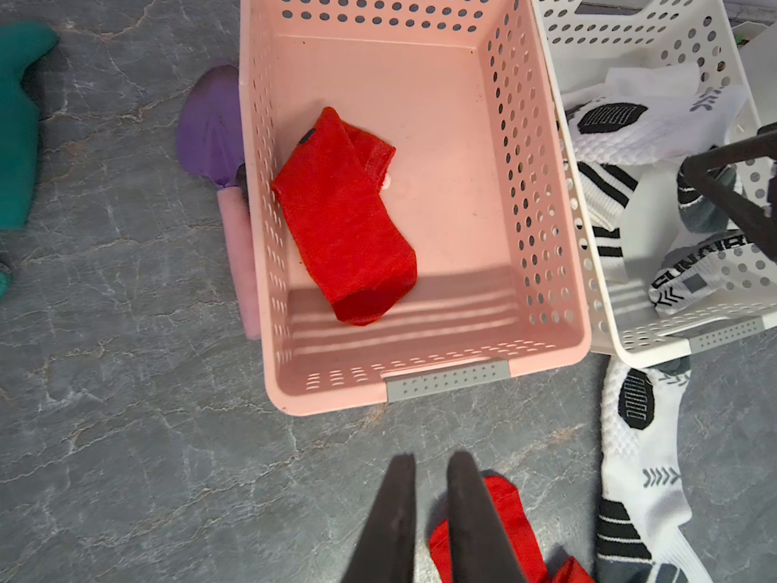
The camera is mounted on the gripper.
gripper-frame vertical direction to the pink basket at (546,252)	down
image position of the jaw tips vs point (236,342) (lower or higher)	lower
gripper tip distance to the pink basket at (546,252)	235 millimeters
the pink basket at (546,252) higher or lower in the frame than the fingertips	higher
